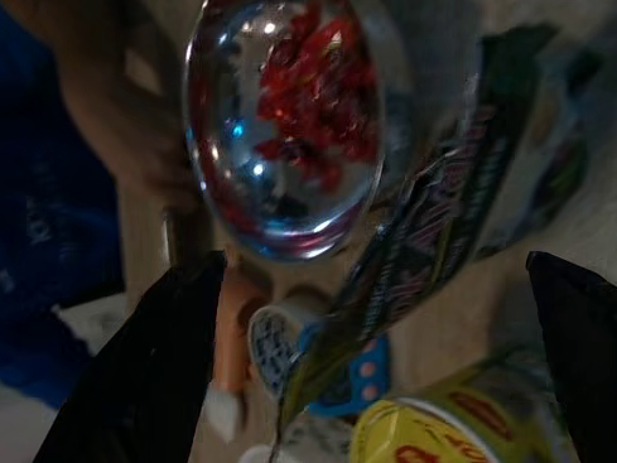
Question: need distance point (558, 434) to the packet at (446, 232)
Tell me briefly. Not visible? Then just say "null".
Answer: About 108 millimeters apart.

Question: How much distance separates the camera from point (332, 440)? Tell me briefly.
Answer: About 362 millimeters.

